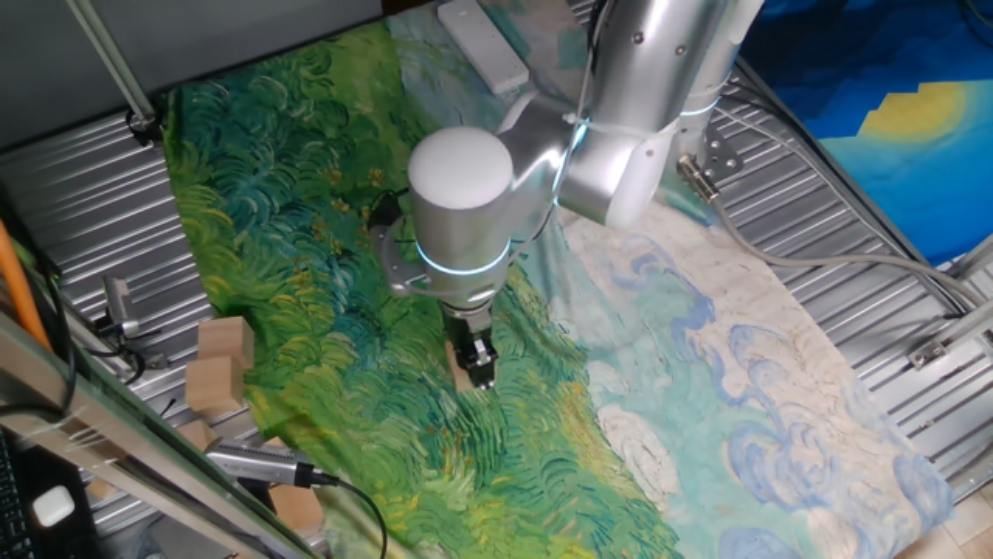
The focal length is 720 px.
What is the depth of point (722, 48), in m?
0.970
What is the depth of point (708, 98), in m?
1.062
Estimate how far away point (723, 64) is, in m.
1.004
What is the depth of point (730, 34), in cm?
94.5
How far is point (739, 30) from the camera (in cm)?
93.8
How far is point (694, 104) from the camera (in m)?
1.063
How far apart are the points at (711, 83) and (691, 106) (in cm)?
4.8
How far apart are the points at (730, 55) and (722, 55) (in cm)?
1.8
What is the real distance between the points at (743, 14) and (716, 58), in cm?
8.9
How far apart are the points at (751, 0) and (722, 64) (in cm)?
12.8
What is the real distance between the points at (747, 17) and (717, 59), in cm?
8.4
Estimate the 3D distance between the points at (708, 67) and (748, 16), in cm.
10.1
